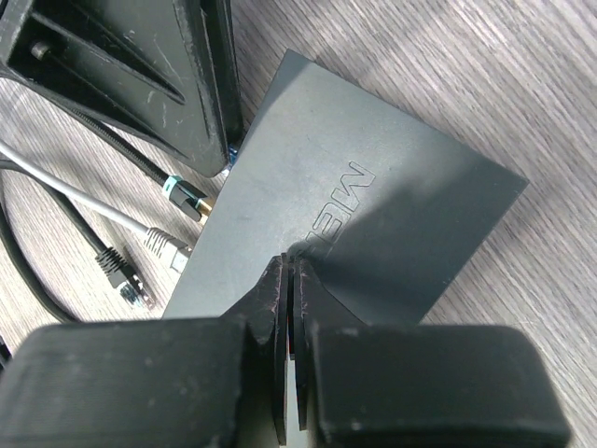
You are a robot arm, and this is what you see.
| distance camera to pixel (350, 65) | 15.8 centimeters |
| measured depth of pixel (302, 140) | 14.3 centimeters |
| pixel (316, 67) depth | 13.7 centimeters |
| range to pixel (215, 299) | 16.6 centimeters |
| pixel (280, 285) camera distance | 11.0 centimeters |
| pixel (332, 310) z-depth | 9.0 centimeters |
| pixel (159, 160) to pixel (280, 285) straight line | 13.0 centimeters |
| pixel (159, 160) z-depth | 20.3 centimeters |
